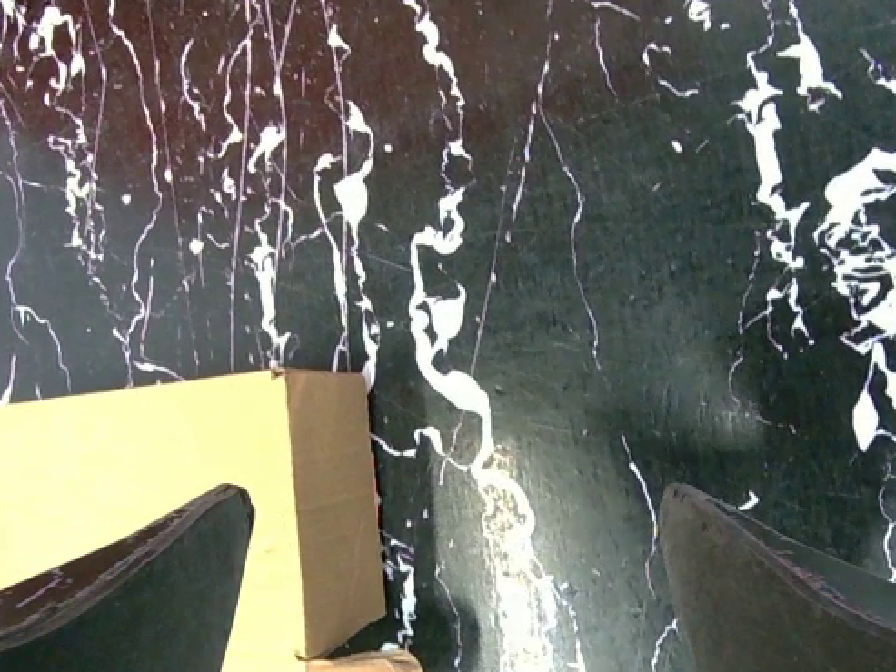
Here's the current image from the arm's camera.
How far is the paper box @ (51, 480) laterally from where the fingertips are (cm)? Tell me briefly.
I'd say 15.7 centimeters left.

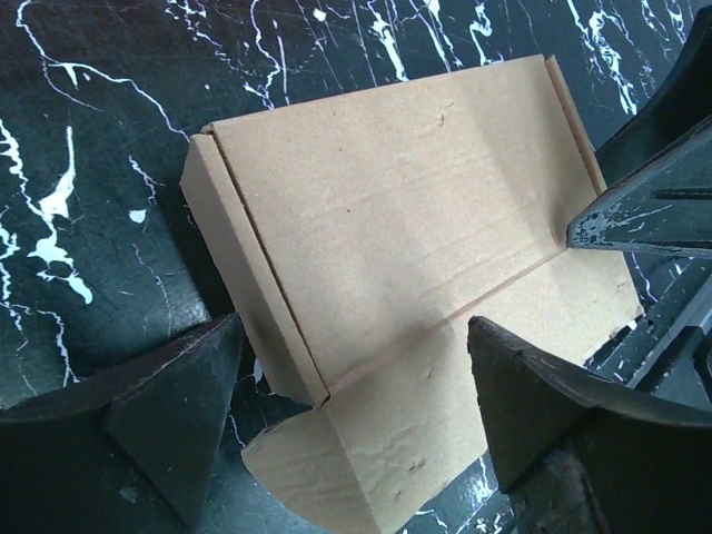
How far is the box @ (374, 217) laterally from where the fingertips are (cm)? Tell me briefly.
I'd say 0.8 centimeters right.

